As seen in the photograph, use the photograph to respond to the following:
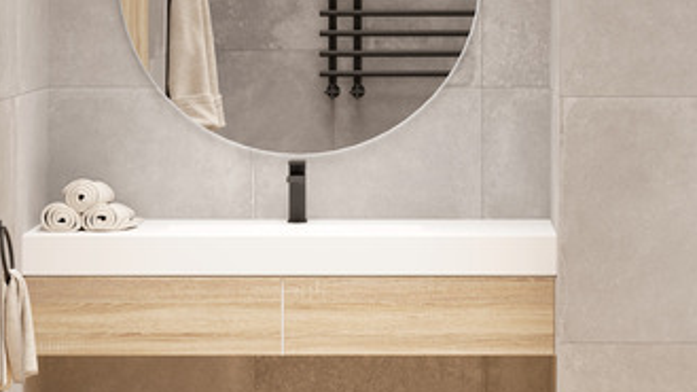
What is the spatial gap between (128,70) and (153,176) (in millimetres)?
292

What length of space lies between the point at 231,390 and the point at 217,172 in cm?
59

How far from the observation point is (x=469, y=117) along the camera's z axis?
513 centimetres

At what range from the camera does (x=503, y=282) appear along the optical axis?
4728mm

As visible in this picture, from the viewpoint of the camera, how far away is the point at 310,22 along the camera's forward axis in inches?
200

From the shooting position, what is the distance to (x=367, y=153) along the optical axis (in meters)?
5.16

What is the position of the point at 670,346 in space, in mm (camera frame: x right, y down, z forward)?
(787, 368, 4666)

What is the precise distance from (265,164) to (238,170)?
8cm

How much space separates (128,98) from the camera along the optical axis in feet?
17.0

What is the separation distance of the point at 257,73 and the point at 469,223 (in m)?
0.69

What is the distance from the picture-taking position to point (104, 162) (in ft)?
17.0

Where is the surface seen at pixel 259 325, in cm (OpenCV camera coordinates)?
(-22, 32, 478)

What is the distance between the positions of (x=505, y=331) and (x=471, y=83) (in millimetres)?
738

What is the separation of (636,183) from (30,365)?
1.52m

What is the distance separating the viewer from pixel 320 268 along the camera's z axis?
4762mm

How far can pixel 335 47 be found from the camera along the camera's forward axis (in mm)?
5082

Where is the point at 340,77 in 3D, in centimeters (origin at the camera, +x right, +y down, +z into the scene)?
(-2, -32, 511)

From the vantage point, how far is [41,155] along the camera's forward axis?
200 inches
